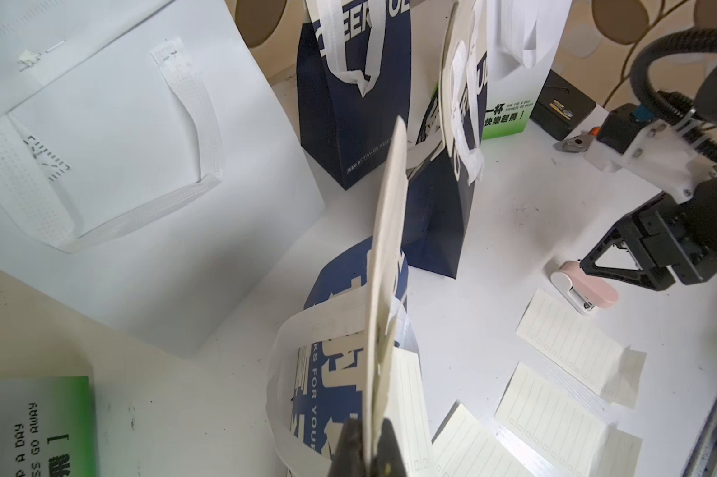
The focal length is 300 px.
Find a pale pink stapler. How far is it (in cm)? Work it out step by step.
Pixel: (587, 291)
Opposite edges: (562, 266), (604, 308)
Size in pixels = sqrt((604 - 562)^2 + (308 - 266)^2) = 59 px
Physical size ≈ 6.9 cm
Depth = focal length * physical size / size in pixels = 300 * 6.9 / 59 = 35.1 cm
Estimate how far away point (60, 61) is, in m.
0.186
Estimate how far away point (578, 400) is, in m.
0.336
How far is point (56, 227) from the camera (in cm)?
19.9
